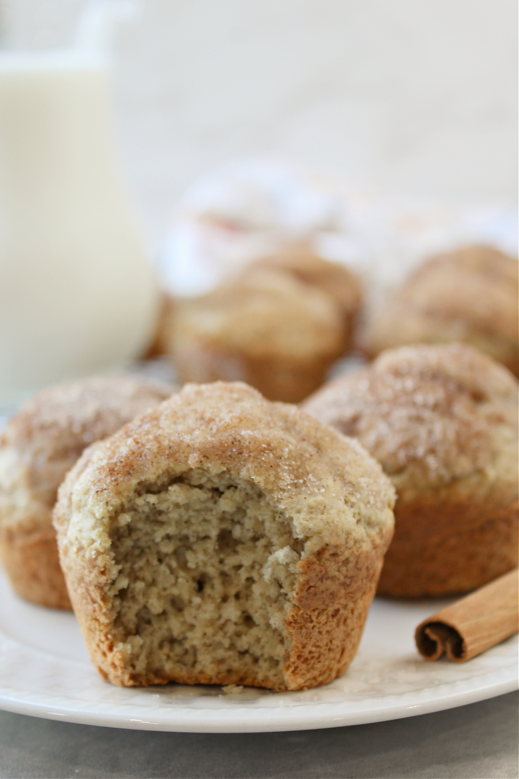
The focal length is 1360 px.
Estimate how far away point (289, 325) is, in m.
0.506
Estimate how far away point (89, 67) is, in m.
0.507
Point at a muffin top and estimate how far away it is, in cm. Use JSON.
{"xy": [236, 452], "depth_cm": 28.6}
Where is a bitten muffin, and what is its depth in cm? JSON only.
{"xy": [224, 543], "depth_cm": 29.5}
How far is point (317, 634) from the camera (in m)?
0.294
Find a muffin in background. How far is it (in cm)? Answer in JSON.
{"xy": [259, 335], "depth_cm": 50.1}
